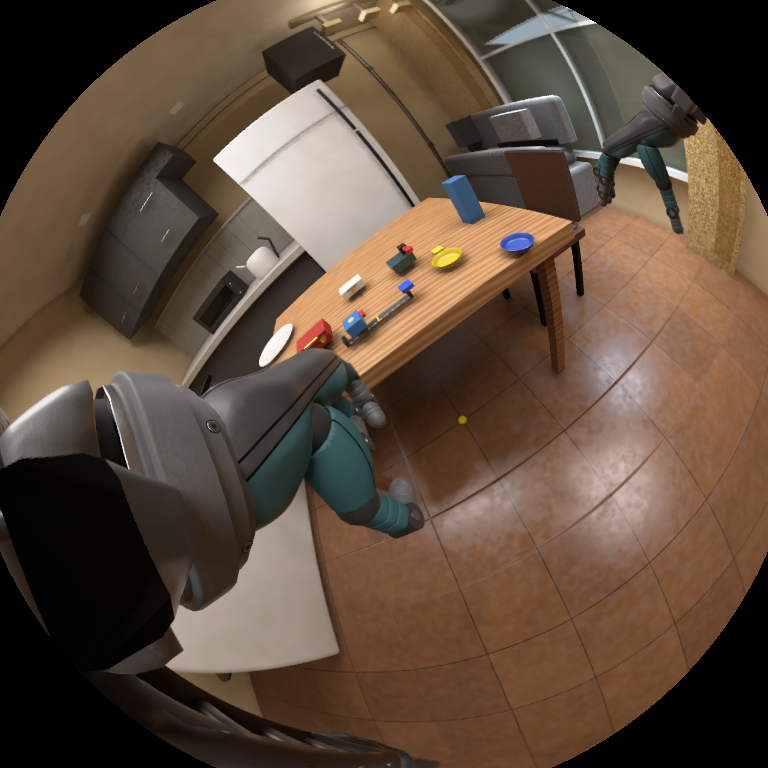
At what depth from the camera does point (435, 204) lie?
1.079m

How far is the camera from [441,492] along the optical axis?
1.087m

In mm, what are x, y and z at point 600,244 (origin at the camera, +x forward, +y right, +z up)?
(1154, 1578, 1017)

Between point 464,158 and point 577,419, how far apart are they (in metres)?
2.542

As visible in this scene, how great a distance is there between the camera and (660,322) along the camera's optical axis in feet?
2.367

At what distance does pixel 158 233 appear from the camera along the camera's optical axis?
1.305 metres

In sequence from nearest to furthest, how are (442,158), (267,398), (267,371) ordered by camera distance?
(267,398)
(267,371)
(442,158)

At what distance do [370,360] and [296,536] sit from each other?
120.1 cm

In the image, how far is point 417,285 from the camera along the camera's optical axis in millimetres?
725

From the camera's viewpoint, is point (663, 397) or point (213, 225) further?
point (213, 225)

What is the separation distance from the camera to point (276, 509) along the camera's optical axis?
0.061 metres

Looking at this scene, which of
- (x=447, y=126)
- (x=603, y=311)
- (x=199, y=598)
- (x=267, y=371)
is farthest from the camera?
(x=447, y=126)

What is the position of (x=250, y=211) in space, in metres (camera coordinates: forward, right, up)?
(1.911, -1.368, 1.768)

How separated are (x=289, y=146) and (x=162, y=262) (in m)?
1.525

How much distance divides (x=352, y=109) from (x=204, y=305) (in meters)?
2.711

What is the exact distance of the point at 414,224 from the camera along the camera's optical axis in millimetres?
1050

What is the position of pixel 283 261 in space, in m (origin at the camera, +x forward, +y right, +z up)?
(1.693, -0.779, 0.949)

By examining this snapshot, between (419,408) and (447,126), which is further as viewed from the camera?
(447,126)

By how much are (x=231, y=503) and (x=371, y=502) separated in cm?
7.2

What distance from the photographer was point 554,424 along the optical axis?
0.931 metres

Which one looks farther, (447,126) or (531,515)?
(447,126)

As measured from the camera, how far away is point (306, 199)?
141.1cm

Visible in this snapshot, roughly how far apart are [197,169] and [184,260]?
3.747ft
